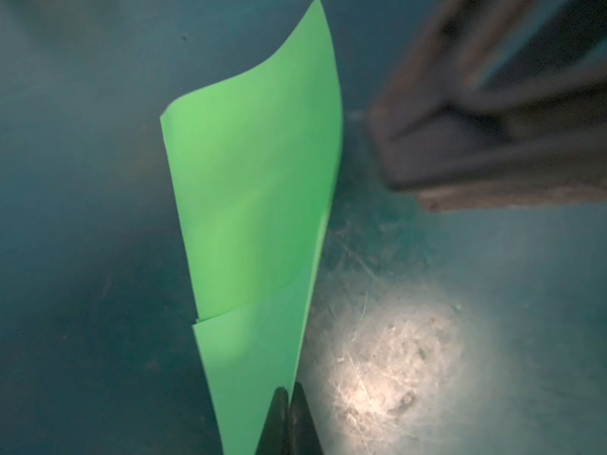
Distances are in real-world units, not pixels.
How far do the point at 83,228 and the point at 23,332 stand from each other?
0.051 metres

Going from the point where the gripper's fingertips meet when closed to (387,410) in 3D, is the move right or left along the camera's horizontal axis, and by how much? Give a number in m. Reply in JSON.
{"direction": "right", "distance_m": 0.046}

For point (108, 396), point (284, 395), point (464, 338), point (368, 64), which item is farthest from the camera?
point (368, 64)

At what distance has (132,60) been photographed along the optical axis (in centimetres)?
13.9

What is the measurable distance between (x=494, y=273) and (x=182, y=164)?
168 millimetres

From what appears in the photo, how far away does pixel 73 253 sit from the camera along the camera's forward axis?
11.5 cm

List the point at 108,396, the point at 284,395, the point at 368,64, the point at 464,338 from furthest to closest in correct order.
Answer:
the point at 368,64 > the point at 464,338 > the point at 108,396 > the point at 284,395

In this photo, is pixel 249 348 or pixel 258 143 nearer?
pixel 249 348

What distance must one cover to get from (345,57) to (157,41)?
0.351ft

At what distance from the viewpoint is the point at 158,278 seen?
117mm

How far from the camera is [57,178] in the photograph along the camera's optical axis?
12.2 centimetres

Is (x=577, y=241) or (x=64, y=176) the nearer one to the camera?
(x=64, y=176)

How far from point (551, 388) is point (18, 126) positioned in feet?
0.965

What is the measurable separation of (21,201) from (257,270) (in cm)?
12.2

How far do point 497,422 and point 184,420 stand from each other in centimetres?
14.5

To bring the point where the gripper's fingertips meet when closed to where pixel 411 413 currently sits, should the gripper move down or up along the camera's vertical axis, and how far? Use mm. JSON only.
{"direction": "down", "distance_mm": 25}

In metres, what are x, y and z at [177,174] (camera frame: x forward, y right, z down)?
(0.128, -0.065, -0.025)

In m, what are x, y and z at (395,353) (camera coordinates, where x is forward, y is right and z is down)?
(0.122, 0.044, 0.057)

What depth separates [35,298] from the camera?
0.358 feet

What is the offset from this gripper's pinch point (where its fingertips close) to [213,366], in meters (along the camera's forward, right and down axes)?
(0.020, -0.034, 0.003)

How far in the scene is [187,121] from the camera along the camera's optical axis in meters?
0.135

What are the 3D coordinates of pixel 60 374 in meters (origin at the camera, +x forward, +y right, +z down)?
(0.104, -0.110, 0.062)

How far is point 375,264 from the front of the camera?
130 mm

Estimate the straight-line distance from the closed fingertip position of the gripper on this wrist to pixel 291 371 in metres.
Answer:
0.018

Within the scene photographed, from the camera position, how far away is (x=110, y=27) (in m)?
0.142

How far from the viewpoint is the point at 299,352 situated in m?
0.113

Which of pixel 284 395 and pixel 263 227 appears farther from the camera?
pixel 263 227
